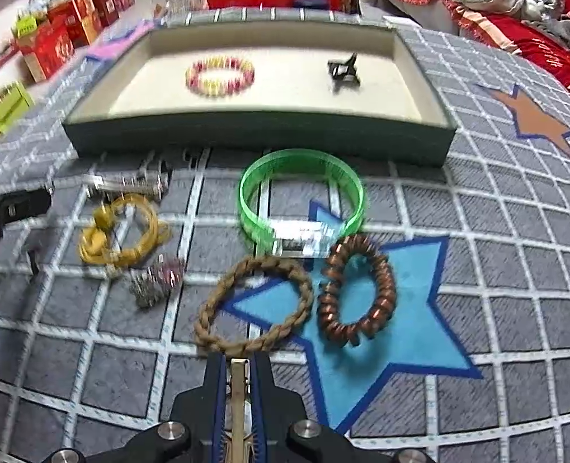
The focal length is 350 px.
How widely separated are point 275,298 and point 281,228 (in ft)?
0.12

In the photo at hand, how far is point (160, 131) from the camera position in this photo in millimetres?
230

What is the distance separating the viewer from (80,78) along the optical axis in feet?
1.16

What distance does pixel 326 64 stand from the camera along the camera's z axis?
1.075 ft

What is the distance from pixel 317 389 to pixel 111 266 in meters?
0.13

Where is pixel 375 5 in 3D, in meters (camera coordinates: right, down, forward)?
(0.816, -1.903, 2.370)

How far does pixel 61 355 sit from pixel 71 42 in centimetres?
269.9

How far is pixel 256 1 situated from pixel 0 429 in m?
0.87

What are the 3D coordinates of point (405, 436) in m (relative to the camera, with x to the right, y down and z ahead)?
(0.058, 0.089, 0.129)

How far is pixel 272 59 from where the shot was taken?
33.3 centimetres

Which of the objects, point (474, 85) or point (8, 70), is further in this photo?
point (8, 70)

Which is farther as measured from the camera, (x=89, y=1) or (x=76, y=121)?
(x=89, y=1)

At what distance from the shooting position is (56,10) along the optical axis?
1.69 meters

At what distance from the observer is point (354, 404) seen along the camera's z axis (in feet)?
0.46

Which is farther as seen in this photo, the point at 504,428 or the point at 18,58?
the point at 18,58

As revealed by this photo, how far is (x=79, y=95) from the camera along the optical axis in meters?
0.32

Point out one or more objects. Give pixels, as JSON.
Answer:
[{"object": "beige hair clip", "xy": [240, 416]}]

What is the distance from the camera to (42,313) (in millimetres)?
160
